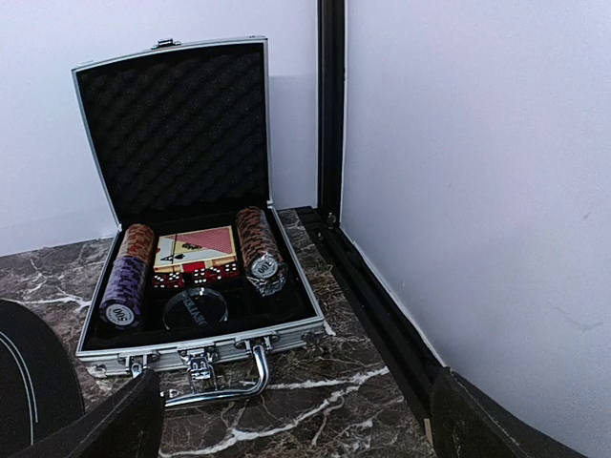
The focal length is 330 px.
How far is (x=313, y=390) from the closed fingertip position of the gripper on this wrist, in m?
0.153

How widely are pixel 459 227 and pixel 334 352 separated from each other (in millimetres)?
146

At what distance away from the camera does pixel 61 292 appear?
1.047ft

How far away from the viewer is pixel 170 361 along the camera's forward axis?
9.10 inches

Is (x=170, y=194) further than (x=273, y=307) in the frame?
Yes

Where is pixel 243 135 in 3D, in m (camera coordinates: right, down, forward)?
(-0.060, -0.106, 0.356)

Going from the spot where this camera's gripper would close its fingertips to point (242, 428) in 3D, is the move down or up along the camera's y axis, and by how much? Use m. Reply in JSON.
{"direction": "down", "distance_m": 0.088}

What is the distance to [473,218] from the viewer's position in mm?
227

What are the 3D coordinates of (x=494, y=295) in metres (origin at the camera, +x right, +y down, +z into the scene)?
(0.150, 0.050, 0.215)

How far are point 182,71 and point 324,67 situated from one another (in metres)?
0.189

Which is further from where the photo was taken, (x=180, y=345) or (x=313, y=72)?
(x=313, y=72)

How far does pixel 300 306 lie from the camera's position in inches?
10.54

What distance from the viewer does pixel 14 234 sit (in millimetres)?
396

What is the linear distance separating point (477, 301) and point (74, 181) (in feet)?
1.670

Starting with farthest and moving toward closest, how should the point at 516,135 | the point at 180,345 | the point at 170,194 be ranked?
the point at 170,194
the point at 180,345
the point at 516,135

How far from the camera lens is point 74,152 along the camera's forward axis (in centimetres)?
37.5

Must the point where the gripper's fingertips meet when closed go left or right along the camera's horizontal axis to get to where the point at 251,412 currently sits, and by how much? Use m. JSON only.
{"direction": "left", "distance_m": 0.033}

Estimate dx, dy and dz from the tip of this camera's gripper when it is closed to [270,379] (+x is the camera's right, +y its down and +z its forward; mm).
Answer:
(-21, 65, 144)

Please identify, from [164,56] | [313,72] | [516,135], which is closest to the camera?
[516,135]

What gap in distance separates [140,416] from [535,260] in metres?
0.224

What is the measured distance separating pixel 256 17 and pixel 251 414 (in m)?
0.432

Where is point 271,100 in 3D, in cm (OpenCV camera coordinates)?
(-3.5, -17.6, 42.4)

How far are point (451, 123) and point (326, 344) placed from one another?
21.0cm

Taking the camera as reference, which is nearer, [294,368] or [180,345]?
[180,345]

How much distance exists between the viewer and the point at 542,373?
0.543 feet

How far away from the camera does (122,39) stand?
1.061ft

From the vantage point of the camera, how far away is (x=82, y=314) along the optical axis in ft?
0.954
